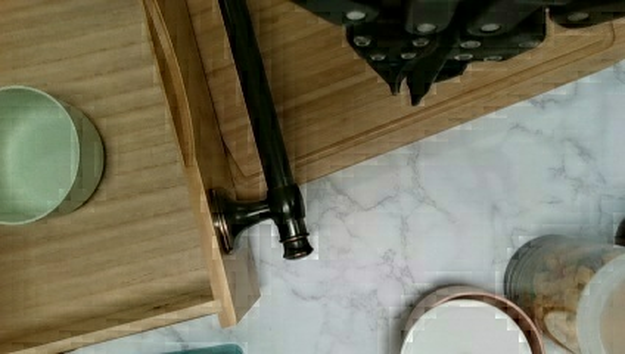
### how far is the handle at pixel (258, 117) from the point at (214, 230) in real life
Approximately 9.4 centimeters.

### Can you tell how far the handle at pixel (258, 117) is from the camera?
Approximately 35.3 centimeters.

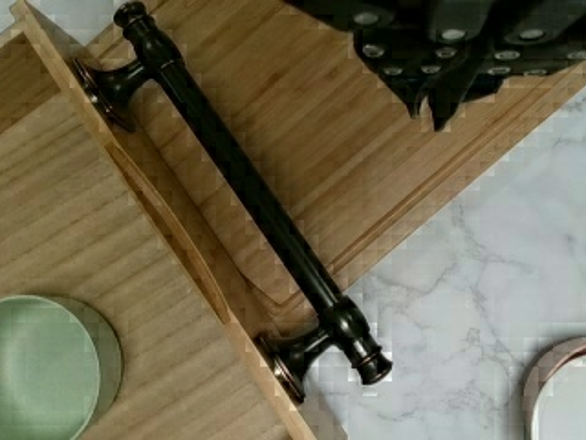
### how far is the handle at pixel (244, 187) from the point at (486, 231) in real life
Approximately 20.0 centimeters.

### Can you tell how far the handle at pixel (244, 187) is from the camera?
Approximately 38.5 centimeters.

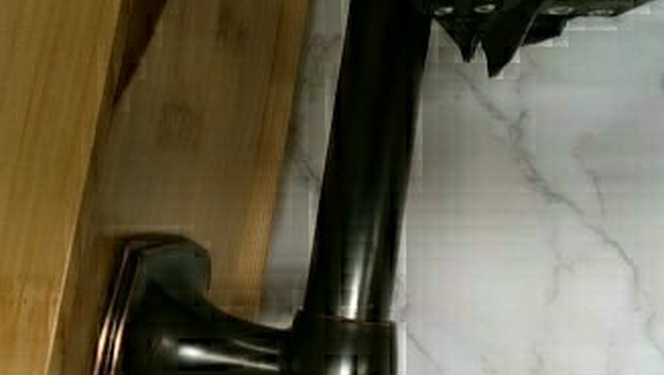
### how far is the point at (435, 268) from the point at (660, 187) in real life
Approximately 8.0 centimeters.

### Can you tell how far the point at (660, 187) is from the camera?
Approximately 20.6 centimeters.

